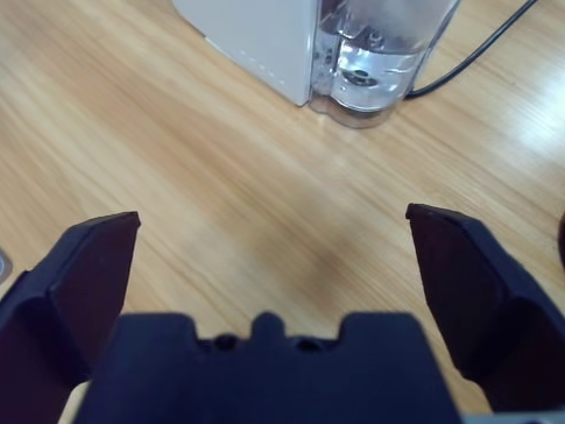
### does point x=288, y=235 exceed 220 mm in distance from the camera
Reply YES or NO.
YES

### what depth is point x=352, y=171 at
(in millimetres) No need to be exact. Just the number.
302

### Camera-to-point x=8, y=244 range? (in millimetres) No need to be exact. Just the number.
283

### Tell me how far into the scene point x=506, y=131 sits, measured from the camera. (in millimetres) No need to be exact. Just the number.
313

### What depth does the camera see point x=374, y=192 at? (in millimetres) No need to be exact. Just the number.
295

